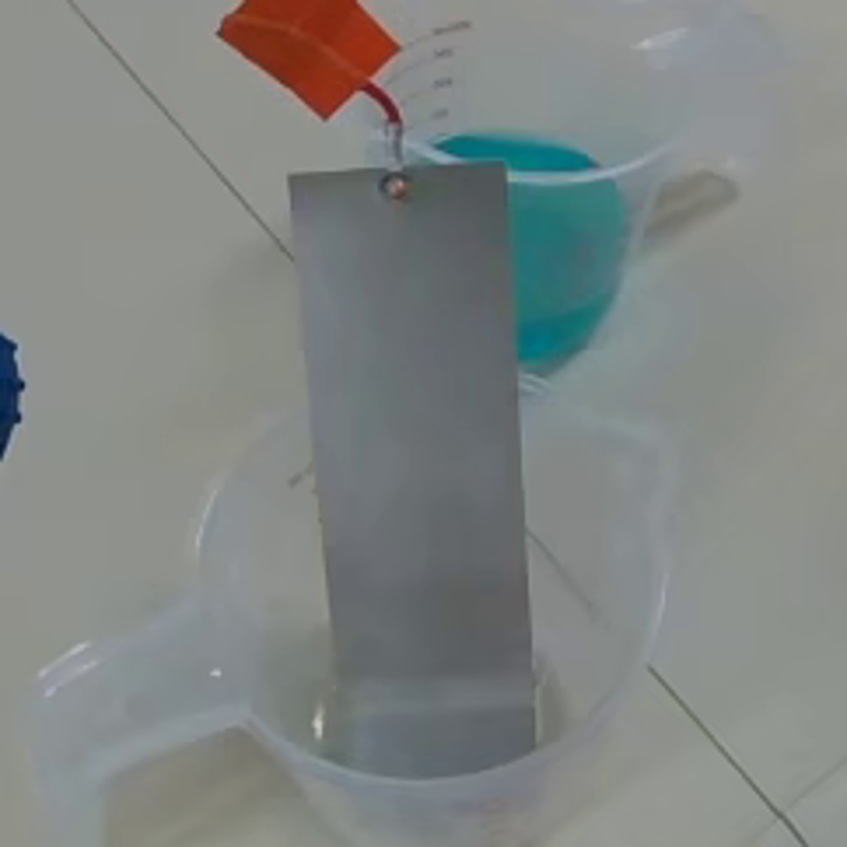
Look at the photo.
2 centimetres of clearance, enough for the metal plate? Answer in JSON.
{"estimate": false}
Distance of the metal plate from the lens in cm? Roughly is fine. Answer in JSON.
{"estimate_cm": 28}
